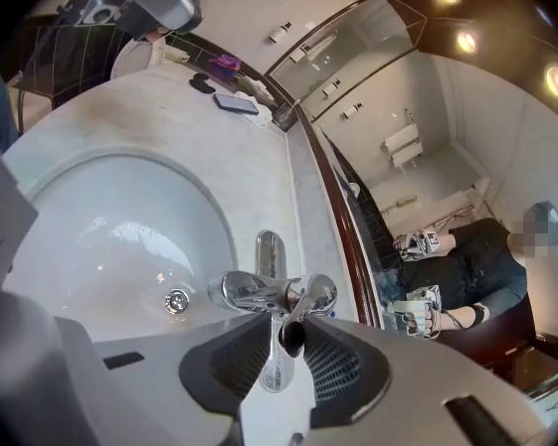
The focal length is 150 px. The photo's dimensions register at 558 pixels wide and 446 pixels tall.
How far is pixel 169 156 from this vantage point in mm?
226

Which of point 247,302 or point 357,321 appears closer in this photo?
point 247,302

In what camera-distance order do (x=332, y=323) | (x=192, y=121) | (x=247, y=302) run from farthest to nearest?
(x=192, y=121) → (x=247, y=302) → (x=332, y=323)

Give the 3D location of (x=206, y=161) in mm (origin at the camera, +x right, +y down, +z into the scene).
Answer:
(-145, -125, 280)

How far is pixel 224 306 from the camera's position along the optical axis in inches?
4.03

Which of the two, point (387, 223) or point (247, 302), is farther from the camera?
point (387, 223)

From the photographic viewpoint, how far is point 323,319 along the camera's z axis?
85 mm

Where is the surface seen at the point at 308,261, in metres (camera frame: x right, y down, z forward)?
(0.064, 0.083, 0.312)

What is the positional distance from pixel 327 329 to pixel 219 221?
23.0 cm

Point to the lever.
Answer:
(297, 316)

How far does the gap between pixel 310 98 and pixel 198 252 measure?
135.8 cm

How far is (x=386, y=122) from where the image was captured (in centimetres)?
102.4

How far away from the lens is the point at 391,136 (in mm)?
1096

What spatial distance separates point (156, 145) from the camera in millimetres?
214

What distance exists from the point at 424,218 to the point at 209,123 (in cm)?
197.0

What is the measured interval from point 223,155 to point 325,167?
257 mm

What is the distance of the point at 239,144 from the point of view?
0.385 m

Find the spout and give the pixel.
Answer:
(241,290)

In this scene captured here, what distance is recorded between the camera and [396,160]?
49.79 inches

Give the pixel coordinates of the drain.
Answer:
[177, 301]
